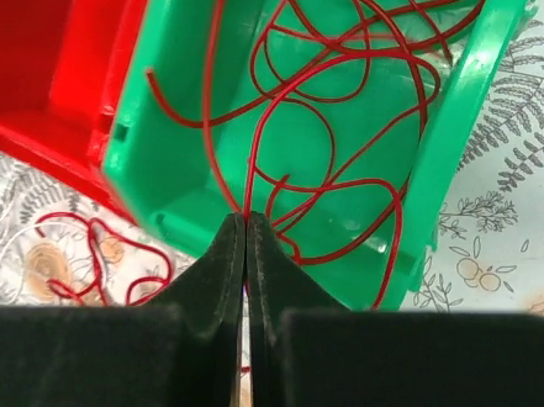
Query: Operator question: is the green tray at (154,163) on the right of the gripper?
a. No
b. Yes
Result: a
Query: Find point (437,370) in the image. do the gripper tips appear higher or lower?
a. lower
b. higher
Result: b
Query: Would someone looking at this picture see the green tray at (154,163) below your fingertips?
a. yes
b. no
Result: b
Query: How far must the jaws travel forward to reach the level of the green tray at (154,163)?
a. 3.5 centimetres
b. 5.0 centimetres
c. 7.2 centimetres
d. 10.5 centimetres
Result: b
